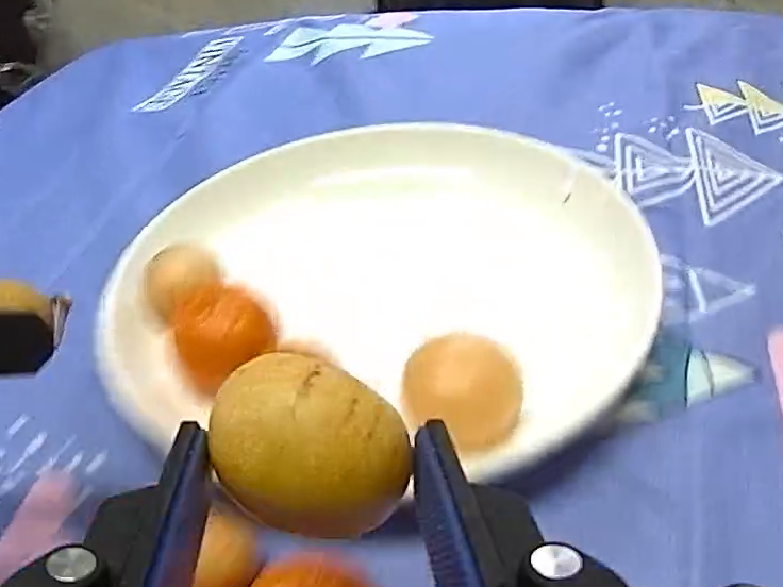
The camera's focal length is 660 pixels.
Width across the yellow fruit located at (x=310, y=445), please. No need to be exact. Don't use digits.
thirty-seven millimetres

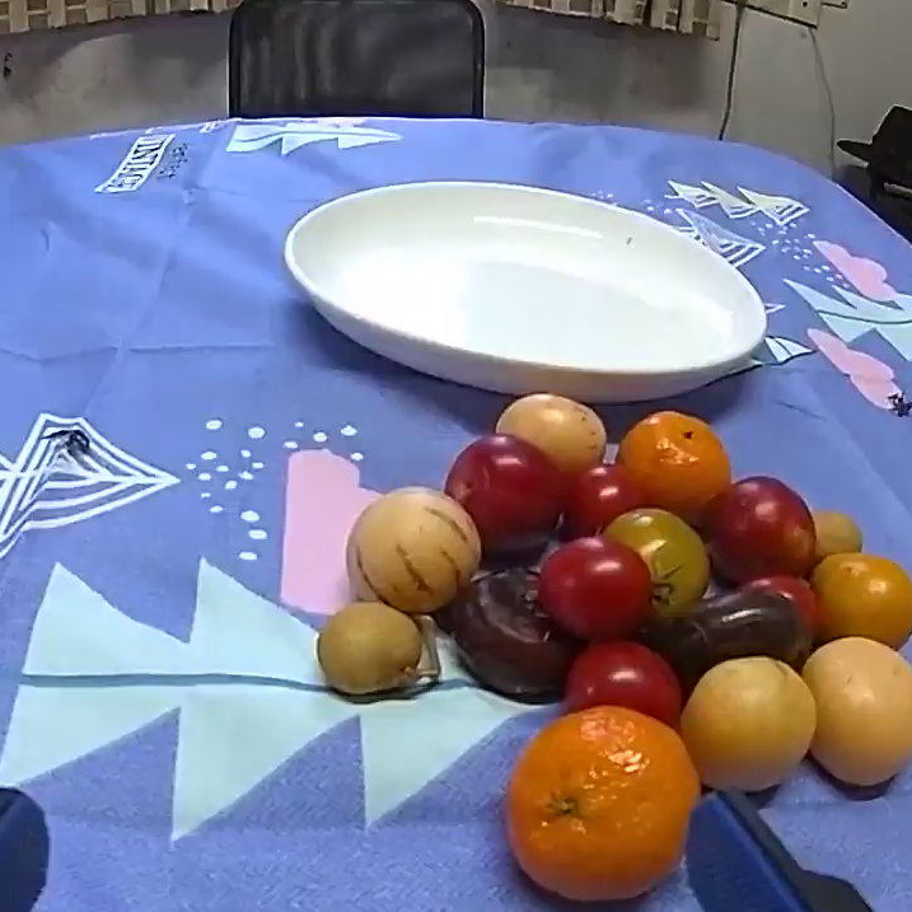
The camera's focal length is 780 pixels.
Width across the small brown fruit located at (x=370, y=648), please. No need to be exact. Don't use digits.
thirty millimetres

